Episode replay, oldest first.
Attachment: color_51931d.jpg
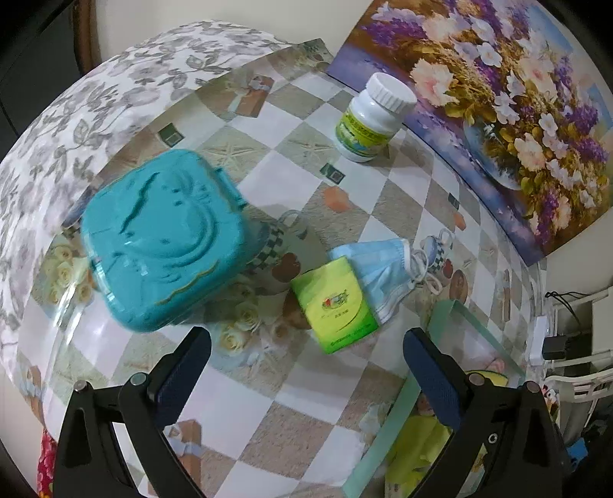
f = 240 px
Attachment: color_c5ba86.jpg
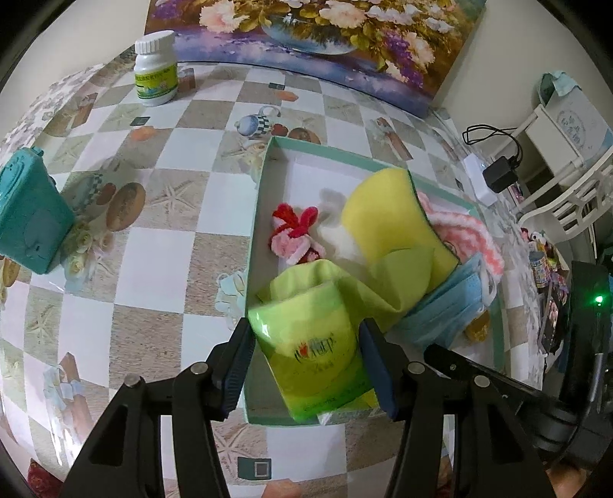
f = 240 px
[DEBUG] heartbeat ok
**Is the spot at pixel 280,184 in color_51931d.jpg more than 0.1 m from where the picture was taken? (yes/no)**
yes

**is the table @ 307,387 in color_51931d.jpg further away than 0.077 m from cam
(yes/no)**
yes

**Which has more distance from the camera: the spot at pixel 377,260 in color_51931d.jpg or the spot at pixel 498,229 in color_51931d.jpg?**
the spot at pixel 498,229 in color_51931d.jpg

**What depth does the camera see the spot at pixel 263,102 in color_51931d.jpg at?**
roughly 0.236 m

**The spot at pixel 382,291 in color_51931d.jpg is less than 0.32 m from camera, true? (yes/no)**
yes

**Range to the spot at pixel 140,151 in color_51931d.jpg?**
roughly 0.163 m

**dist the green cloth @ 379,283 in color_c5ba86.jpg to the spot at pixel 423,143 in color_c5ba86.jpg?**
roughly 0.331 m

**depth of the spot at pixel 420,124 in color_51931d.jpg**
roughly 0.302 m

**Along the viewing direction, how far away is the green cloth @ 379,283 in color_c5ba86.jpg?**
roughly 0.149 m

